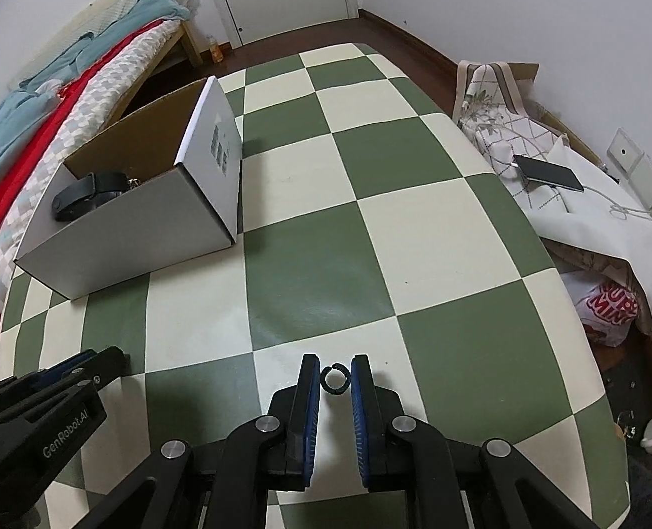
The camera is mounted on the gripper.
Q1. Give me the range from the camera to pixel (179, 233).
A1. 169 millimeters

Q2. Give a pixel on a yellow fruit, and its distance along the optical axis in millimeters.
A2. No yellow fruit in view

Q3. At which pixel can you see the phone, and how far away, in millimeters?
A3. (546, 176), 457 millimeters

Q4. Let me know whether the box at (137, 225) is farther from the camera than 200 millimeters. Reply YES or NO.
A4. NO

